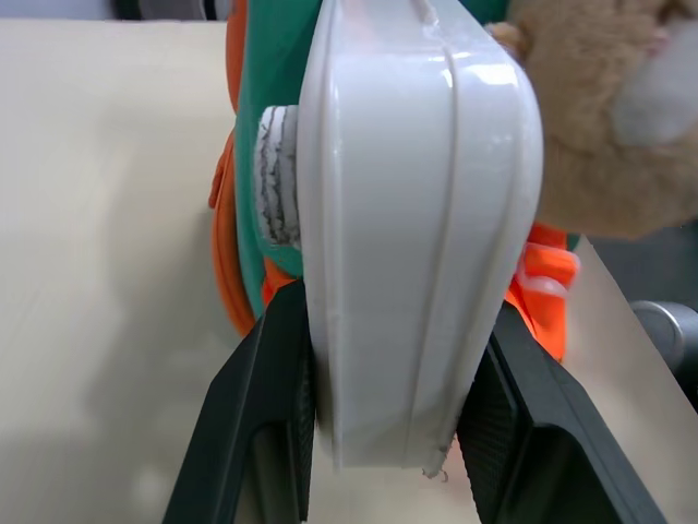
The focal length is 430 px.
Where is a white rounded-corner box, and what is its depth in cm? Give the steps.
Pixel: (420, 150)
Opposite edges: (301, 237), (526, 237)
Size in pixels = 526 - 301 = 225 px
Real size ≈ 2.9 cm
Depth = focal length * real size / size in pixels = 430 * 2.9 / 225 = 5.5 cm
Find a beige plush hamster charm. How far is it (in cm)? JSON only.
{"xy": [609, 64], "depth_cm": 9.5}
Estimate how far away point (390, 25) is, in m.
0.064
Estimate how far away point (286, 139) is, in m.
0.061
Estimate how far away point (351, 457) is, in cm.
7.7
